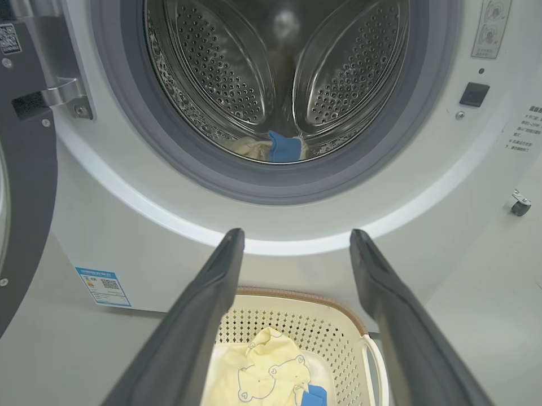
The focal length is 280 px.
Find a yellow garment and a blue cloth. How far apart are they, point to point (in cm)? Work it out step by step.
Yellow garment: at (262, 374), depth ≈ 42.8 cm
Blue cloth: at (285, 153), depth ≈ 36.6 cm
Difference across the image ≈ 33.6 cm
Depth difference = 42.8 − 36.6 = 6.2 cm
Total distance = √(difference across the image² + depth difference²) = √(33.6² + 6.2²) = 34.2 cm
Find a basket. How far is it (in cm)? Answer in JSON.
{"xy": [322, 326], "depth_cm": 46.2}
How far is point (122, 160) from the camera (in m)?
0.321
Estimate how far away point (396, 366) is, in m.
0.064
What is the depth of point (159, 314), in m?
0.522
